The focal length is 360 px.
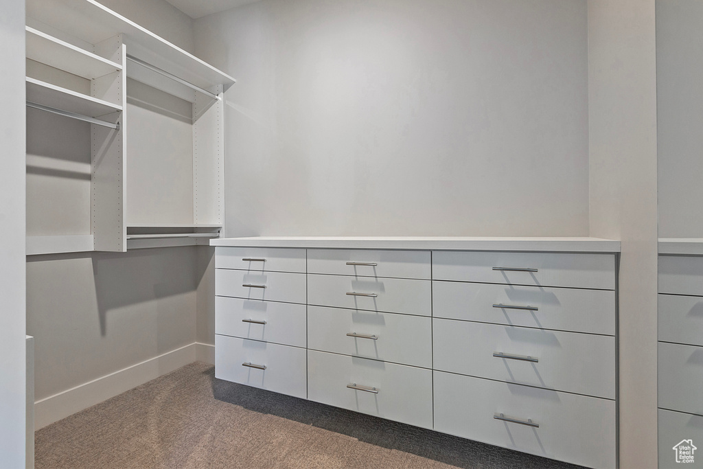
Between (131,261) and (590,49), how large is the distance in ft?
9.06

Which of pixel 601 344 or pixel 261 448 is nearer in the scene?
pixel 601 344

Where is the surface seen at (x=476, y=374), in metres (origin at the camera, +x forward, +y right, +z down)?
(1.43, 0.51, 0.57)

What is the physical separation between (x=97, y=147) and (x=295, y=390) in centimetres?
169

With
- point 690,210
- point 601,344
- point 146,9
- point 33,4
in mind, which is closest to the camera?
point 690,210

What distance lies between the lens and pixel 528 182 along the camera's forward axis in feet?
5.89

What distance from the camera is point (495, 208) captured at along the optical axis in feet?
6.11

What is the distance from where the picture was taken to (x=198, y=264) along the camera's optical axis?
271 centimetres

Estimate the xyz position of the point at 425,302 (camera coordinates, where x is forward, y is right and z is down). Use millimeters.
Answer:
(1527, 317, 292)

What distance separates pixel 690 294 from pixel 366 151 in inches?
64.6

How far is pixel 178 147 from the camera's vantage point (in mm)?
2523

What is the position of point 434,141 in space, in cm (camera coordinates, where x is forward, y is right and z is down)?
(197, 46, -51)

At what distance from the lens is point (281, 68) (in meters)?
2.39

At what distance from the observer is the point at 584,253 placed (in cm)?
131

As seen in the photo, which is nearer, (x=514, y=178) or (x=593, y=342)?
(x=593, y=342)

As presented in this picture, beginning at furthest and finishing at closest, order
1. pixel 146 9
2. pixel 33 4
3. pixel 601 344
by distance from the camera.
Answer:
1. pixel 146 9
2. pixel 33 4
3. pixel 601 344

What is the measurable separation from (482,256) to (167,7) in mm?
2657

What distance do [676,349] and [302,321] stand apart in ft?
4.56

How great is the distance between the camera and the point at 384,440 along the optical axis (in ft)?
5.48

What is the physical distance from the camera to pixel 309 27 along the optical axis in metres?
2.30

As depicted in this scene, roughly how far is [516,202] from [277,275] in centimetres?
129

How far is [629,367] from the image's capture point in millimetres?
1179

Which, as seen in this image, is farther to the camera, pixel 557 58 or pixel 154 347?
pixel 154 347
